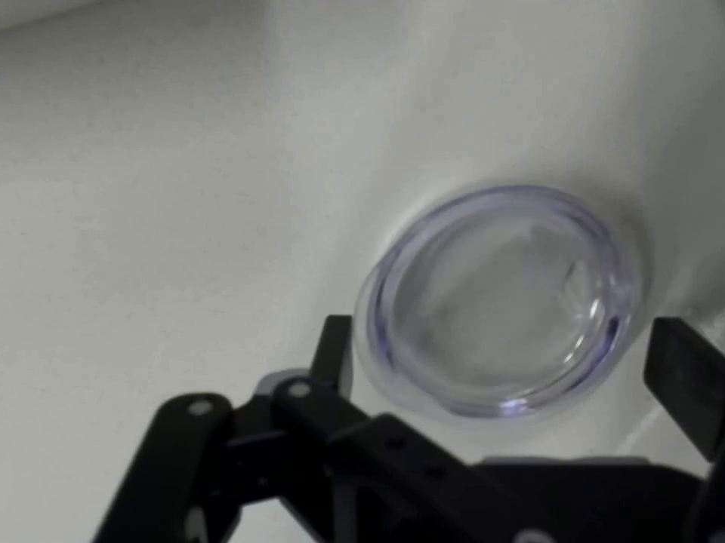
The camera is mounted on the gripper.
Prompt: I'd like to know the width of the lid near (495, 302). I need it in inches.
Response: 3.5in

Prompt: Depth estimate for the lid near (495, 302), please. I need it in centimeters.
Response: 17.5cm

